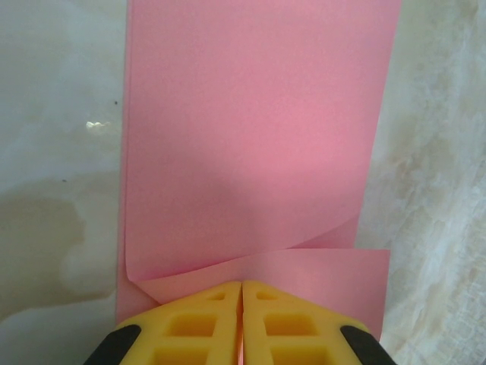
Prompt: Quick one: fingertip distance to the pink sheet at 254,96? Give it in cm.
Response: 6 centimetres

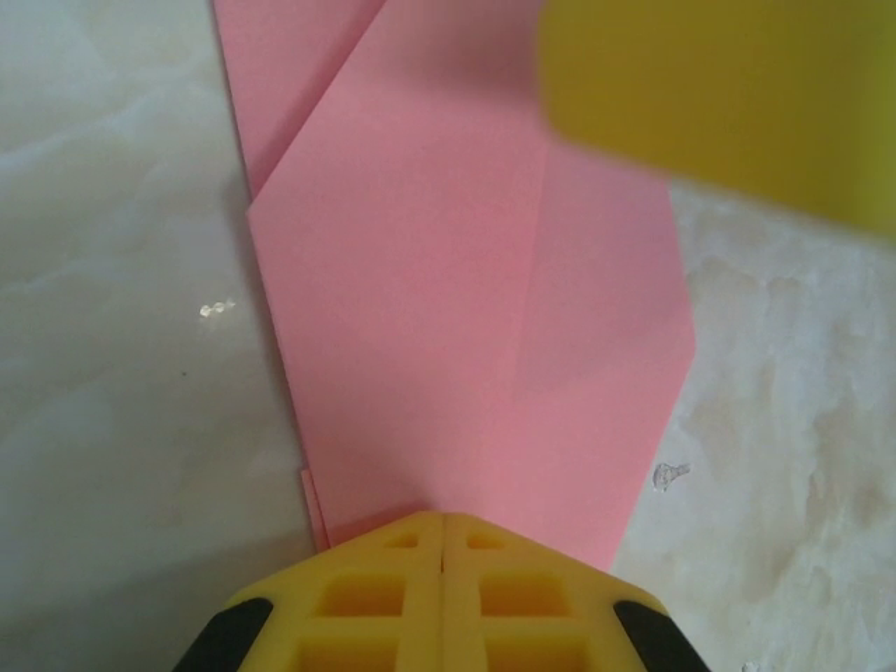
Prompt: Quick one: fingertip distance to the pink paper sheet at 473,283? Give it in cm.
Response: 5 centimetres

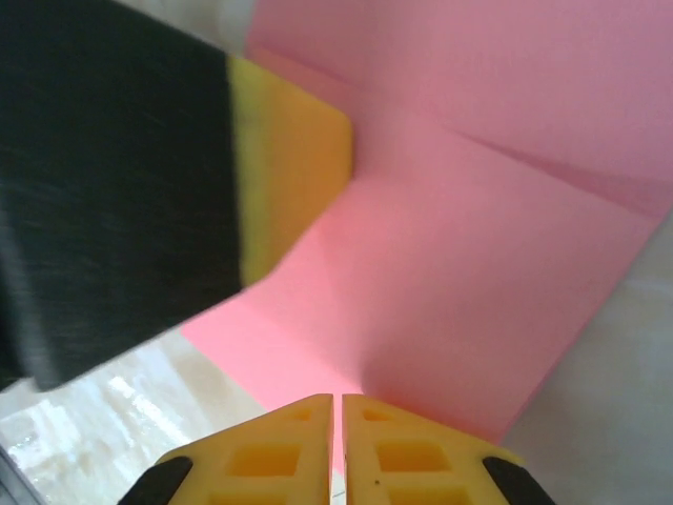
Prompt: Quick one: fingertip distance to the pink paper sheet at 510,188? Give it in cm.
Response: 6 centimetres

